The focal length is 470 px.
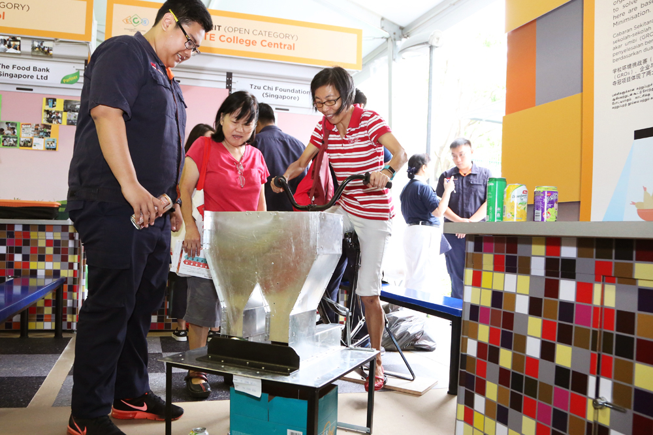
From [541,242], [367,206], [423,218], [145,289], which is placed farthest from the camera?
[423,218]

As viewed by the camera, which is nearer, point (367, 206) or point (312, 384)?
point (312, 384)

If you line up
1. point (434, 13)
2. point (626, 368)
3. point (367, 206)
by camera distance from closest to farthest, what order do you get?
point (626, 368) < point (367, 206) < point (434, 13)

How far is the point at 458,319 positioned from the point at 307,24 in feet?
9.06

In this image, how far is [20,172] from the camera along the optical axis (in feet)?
14.0

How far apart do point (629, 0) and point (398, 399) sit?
6.10 ft

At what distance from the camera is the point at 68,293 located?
343 centimetres

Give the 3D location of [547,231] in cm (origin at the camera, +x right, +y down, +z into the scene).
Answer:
(51, 3, 108)

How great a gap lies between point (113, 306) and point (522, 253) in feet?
4.20

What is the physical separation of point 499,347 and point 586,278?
300mm

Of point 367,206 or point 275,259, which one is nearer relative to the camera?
point 275,259

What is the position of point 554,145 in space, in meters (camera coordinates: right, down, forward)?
(0.89, -0.28, 1.84)

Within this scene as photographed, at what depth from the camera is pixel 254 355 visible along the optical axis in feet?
4.59

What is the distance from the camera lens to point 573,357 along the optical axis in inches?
41.2

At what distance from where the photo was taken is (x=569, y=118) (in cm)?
179

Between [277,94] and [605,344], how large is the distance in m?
3.37

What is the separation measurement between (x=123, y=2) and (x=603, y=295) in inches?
149

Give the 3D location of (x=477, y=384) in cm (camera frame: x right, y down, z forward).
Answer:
(41, 45, 127)

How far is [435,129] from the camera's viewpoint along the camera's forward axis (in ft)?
31.4

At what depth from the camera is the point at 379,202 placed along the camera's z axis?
2.16m

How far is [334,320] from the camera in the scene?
8.76ft

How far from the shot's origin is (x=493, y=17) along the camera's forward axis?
318 inches

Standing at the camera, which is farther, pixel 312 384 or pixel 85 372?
pixel 85 372
